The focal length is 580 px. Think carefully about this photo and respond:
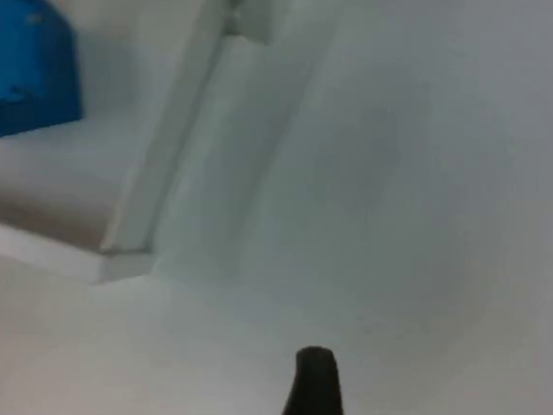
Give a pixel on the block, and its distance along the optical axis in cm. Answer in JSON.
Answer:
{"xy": [18, 60], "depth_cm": 25.7}

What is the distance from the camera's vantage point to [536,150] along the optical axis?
12.37 inches

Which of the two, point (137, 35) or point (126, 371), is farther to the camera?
point (137, 35)

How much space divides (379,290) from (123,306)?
0.432ft

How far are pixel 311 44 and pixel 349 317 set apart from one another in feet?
0.497

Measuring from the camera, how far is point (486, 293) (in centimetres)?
29.8

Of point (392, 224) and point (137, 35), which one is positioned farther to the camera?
point (137, 35)

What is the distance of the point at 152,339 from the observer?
0.965 feet

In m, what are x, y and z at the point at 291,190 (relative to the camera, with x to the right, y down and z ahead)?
(0.008, -0.009, 0.311)

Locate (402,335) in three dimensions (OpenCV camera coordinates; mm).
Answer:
(63, 65, 293)

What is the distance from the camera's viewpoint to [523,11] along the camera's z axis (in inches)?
13.12

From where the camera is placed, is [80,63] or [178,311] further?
[80,63]

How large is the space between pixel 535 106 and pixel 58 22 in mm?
249

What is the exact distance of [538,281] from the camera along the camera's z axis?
0.299 metres

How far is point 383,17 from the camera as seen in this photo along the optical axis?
0.333 m

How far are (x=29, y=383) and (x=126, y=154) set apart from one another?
12.8cm

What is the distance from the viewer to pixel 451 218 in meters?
0.307

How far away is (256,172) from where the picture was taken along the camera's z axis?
313mm
